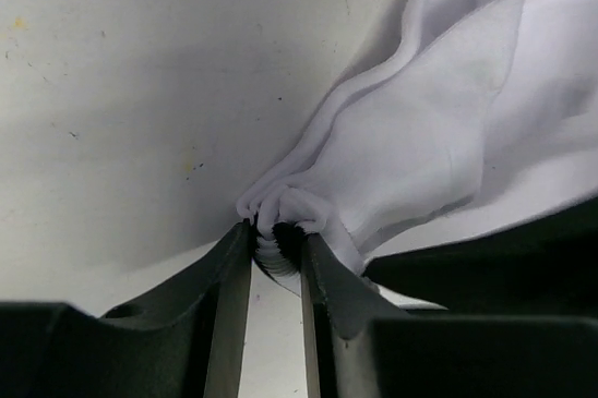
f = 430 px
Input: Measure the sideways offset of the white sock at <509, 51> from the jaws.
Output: Right by 8.8 centimeters.
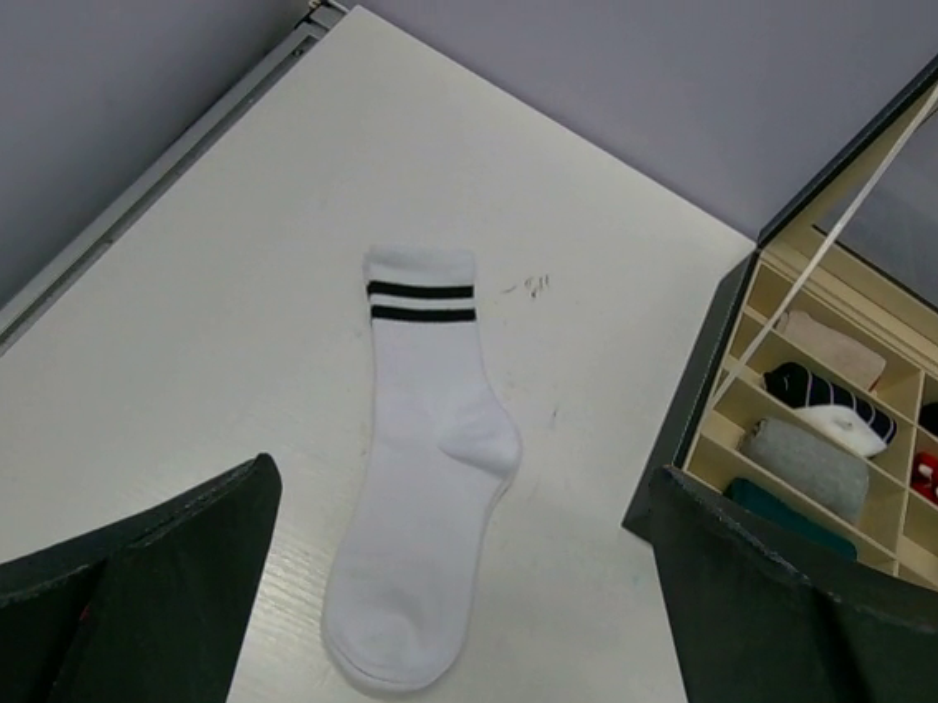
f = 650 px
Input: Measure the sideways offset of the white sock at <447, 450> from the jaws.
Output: Left by 2.1 centimeters.
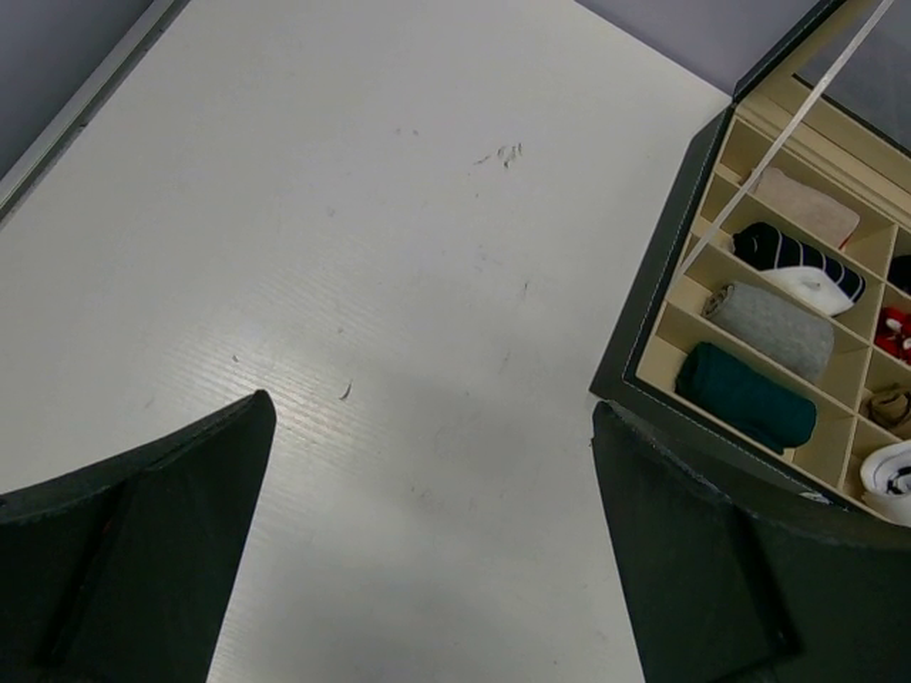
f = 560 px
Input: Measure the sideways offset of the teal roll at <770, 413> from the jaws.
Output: Right by 21.6 centimeters.
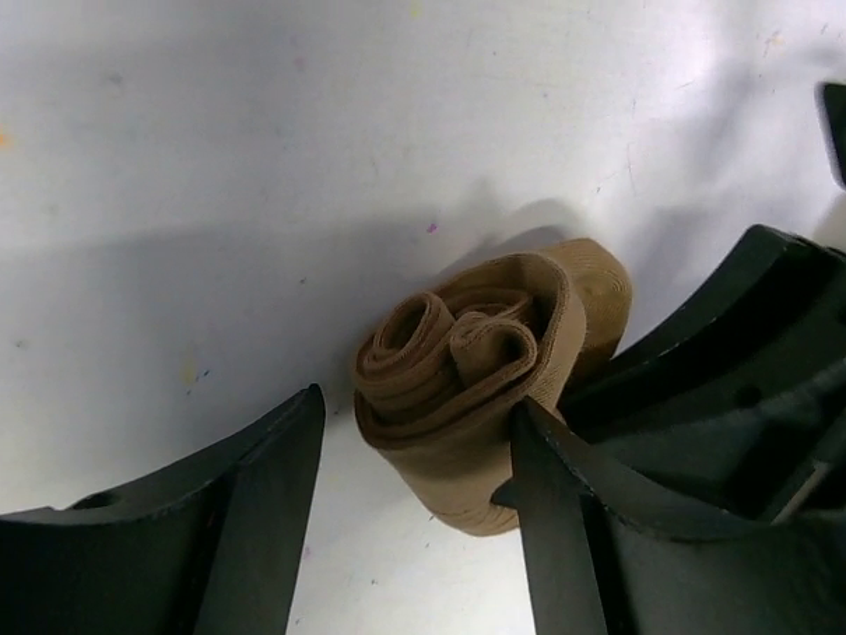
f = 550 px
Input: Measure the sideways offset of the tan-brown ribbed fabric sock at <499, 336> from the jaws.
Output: Right by 2.2 centimeters.
